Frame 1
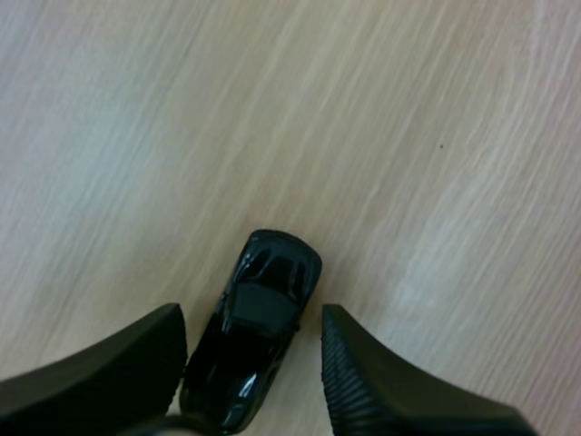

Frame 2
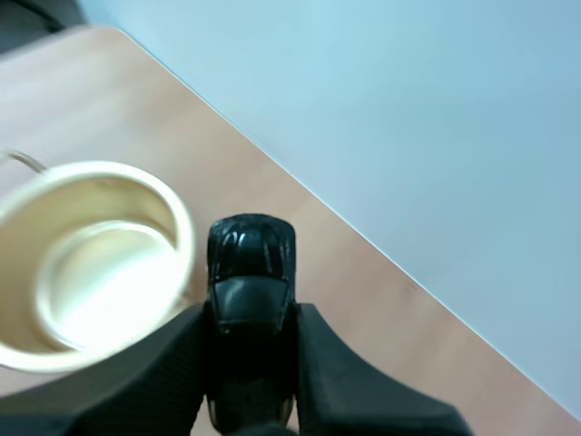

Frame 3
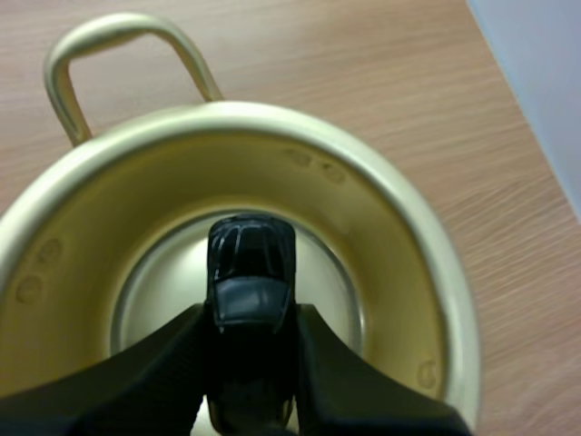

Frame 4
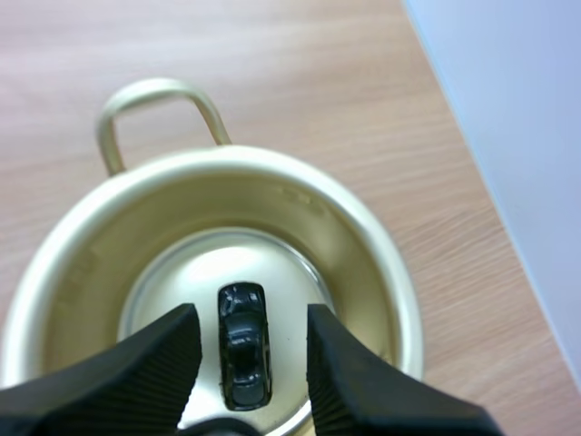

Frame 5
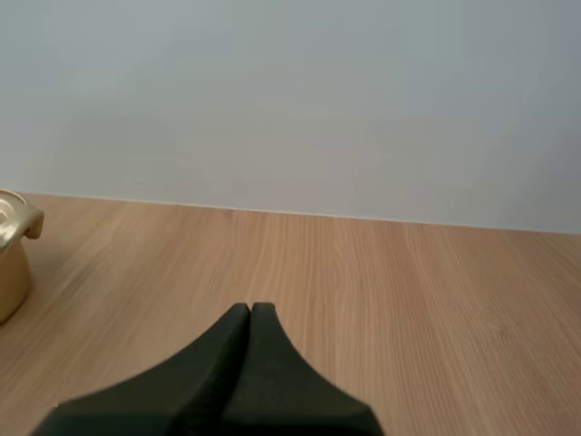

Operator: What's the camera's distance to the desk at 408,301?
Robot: 31.8 centimeters.
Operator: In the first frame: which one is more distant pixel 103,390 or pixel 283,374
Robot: pixel 283,374
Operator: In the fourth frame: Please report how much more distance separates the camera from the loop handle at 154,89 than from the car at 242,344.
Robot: That's about 8.3 centimeters.
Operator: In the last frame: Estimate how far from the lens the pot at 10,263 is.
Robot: Approximately 26.2 centimeters.
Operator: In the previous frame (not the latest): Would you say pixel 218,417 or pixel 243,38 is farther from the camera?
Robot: My answer is pixel 243,38.
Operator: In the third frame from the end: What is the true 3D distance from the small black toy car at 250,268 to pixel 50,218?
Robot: The distance is about 7.0 centimeters.
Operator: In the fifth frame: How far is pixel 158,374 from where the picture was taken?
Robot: Roughly 6.4 centimeters from the viewpoint.
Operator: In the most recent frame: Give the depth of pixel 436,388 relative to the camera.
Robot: Somewhere near 24.5 centimeters.
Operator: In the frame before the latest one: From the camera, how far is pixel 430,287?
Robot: Maybe 23.5 centimeters.
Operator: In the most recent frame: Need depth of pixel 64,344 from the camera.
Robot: 26.4 centimeters, roughly.
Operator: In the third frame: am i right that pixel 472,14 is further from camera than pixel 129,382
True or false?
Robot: true
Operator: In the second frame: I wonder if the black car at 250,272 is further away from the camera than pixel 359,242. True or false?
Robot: false
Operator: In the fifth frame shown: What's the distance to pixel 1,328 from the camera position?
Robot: It's roughly 27.4 centimeters from the lens.
